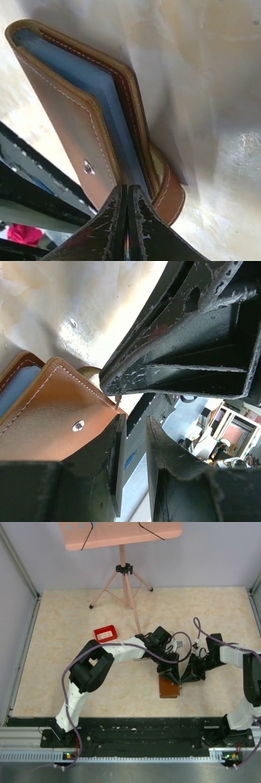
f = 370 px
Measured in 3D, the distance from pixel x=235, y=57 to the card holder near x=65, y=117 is 8.2 cm.
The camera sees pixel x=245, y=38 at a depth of 8.9 cm.
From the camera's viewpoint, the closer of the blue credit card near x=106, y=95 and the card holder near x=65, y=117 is the blue credit card.
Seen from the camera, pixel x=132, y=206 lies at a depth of 11.7 cm.
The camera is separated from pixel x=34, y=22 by 17.0 cm.
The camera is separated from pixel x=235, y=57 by 9.5 cm.
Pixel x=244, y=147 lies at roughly 11.6 cm from the camera.
